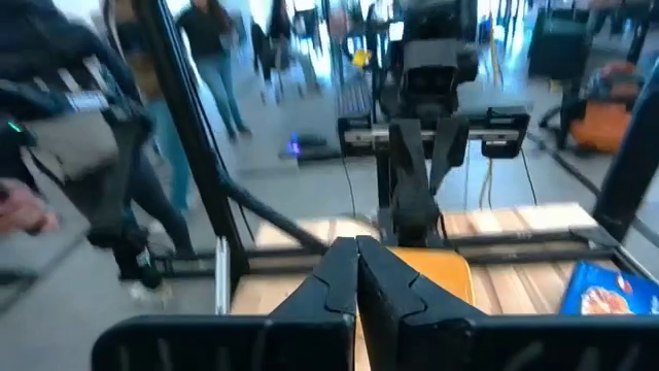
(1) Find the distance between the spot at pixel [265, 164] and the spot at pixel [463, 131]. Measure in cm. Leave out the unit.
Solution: 300.0
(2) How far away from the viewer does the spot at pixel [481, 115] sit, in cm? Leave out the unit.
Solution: 32.0
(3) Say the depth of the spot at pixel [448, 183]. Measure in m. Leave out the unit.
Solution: 2.442
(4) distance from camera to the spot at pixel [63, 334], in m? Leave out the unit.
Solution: 1.631
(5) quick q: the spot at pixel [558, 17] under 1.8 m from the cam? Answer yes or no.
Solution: no
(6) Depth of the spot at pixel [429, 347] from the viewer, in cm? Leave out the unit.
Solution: 5.2
